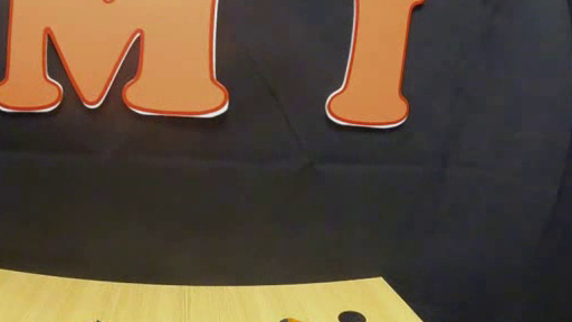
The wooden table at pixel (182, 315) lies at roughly 0.570 meters from the camera.
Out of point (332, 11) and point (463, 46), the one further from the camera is point (463, 46).
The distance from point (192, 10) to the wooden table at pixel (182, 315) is 0.577 meters.
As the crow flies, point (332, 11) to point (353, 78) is 0.128 meters.
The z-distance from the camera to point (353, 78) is 0.578 meters.
